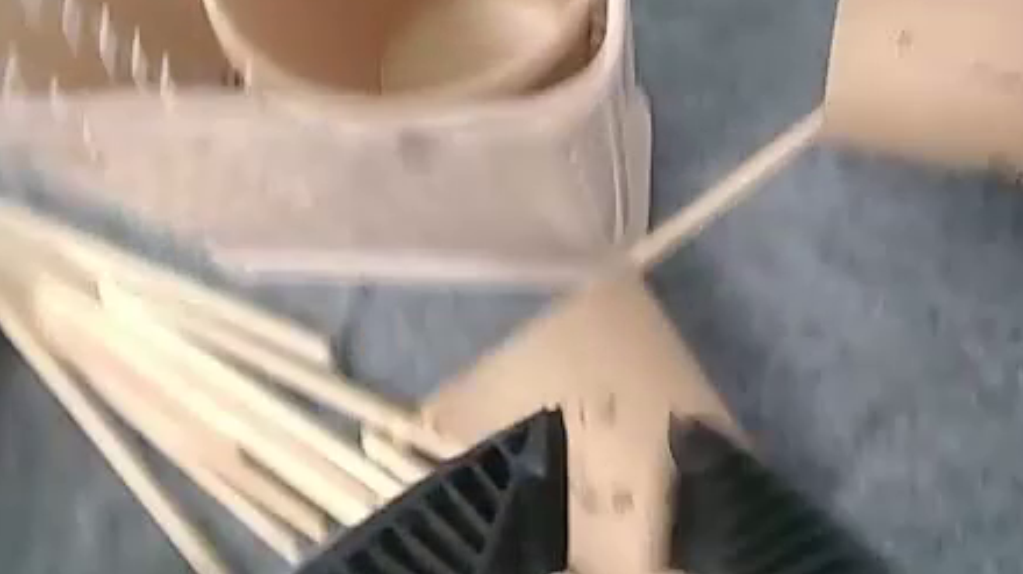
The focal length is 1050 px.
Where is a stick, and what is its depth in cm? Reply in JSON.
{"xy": [798, 135], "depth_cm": 33.0}
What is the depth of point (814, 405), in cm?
31.6
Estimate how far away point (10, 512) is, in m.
0.332
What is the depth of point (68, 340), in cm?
34.4
